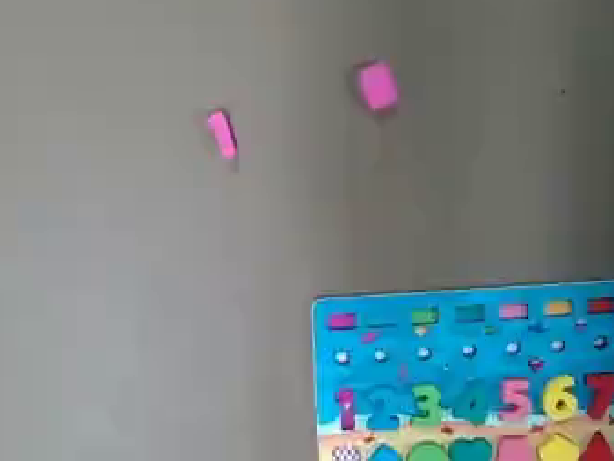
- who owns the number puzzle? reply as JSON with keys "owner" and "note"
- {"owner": null, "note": "can't tell who owns it from the photo"}
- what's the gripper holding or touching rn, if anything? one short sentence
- No gripper is visible in the photo, and nothing appears to be held.
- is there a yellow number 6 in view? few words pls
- Yes, there is.
- what is distance of the board seen at (560, 385) to the camera
Use a full sentence.
- The camera's distance to the board seen at (560, 385) comes out to 636 mm.
